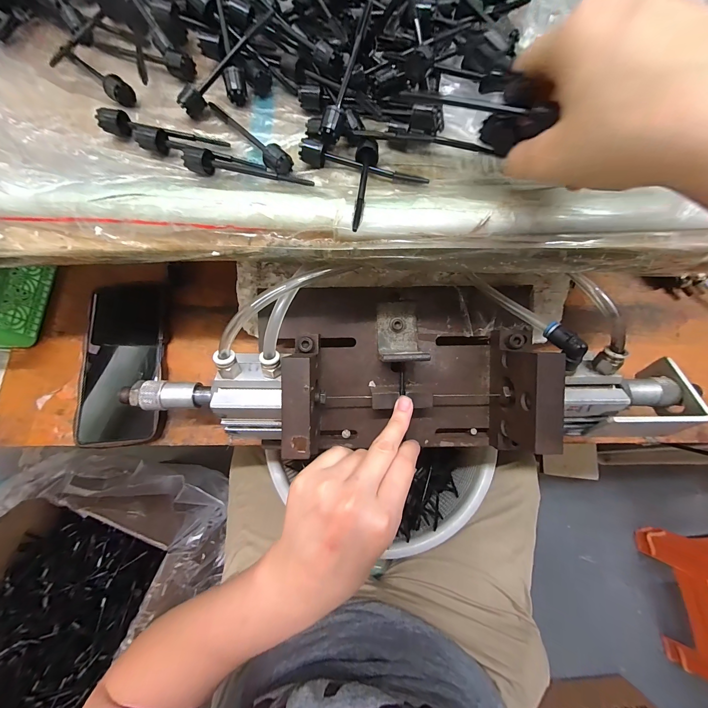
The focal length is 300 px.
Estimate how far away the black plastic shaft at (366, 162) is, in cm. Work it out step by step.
Opposite edges: (362, 141), (357, 229)
Physical size ~ 5.4 cm
Size in pixels = sqrt((362 - 357)**2 + (229 - 141)**2) = 88 px
Distance = focal length * physical size / size in pixels = 300 * 5.4 / 88 = 18.4 cm
